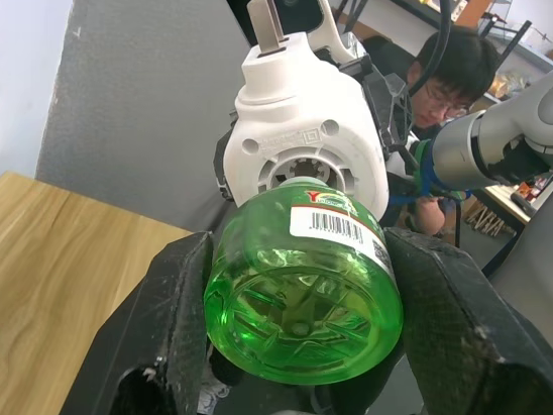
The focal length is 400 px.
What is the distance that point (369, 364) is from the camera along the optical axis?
93 millimetres

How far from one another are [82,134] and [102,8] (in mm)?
235

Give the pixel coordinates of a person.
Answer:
(448, 80)

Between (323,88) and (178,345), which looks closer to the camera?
(178,345)

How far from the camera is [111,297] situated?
448 mm

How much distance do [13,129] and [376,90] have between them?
59.6 cm

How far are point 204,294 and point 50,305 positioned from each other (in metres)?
0.40

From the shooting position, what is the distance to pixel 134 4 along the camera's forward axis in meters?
0.65

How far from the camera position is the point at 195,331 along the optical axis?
7.6 centimetres

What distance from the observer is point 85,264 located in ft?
1.56

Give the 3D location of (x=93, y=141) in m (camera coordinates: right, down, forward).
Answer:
(-0.360, -0.129, 0.770)

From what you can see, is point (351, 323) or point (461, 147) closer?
point (351, 323)

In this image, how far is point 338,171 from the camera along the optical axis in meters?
0.13

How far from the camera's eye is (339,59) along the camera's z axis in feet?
0.71

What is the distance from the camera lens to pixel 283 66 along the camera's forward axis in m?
0.12

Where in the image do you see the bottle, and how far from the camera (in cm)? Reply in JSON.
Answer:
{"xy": [302, 282], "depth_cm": 8.1}

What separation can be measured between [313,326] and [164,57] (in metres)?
0.71

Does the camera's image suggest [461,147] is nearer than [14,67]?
Yes

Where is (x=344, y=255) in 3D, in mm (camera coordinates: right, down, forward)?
(13, 10, 79)
